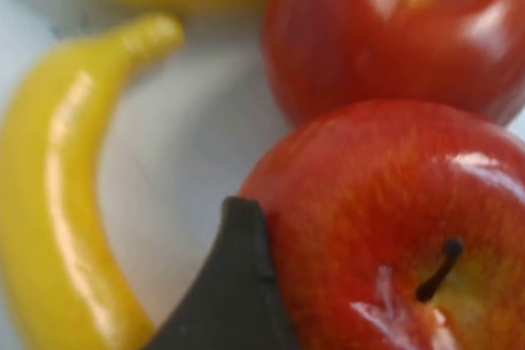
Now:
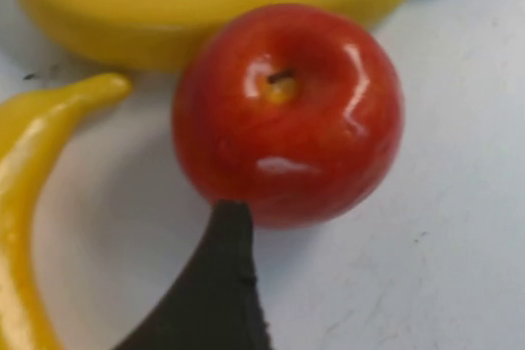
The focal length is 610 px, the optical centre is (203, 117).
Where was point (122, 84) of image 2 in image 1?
[173, 26]
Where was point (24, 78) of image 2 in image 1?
[51, 31]
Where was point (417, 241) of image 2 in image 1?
out of view
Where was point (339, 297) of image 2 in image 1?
hidden
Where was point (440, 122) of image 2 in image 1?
out of view
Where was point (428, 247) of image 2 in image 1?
out of view
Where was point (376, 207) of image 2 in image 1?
hidden
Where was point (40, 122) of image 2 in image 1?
[89, 75]
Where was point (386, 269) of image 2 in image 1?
hidden
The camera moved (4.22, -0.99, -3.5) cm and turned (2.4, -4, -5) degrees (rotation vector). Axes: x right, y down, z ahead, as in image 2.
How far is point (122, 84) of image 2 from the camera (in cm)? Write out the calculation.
Match in image 1: (173, 26)
Lens distortion: small
Without the rotation = (173, 26) rotated by (-2.4, 4, 5) degrees = (222, 52)
Parallax in x = 222 - 122 = 100 px
Pixels from centre = 222 - 203 = 19 px
Depth = (focal length · move right - pixels from centre · move ahead) / parallax = (610 · 4.22 - 19 · (-3.5)) / 100 = (2574.2 - (-66.5)) / 100 = 2640.7 / 100 = 26.4 cm
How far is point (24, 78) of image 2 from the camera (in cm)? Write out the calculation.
Match in image 1: (51, 31)
Lens distortion: small
Without the rotation = (51, 31) rotated by (-2.4, 4, 5) degrees = (103, 47)
Parallax in x = 103 - 24 = 79 px
Pixels from centre = 103 - 203 = -100 px
Depth = (focal length · move right - pixels from centre · move ahead) / parallax = (610 · 4.22 - (-100) · (-3.5)) / 79 = (2574.2 - 350) / 79 = 2224.2 / 79 = 28.2 cm
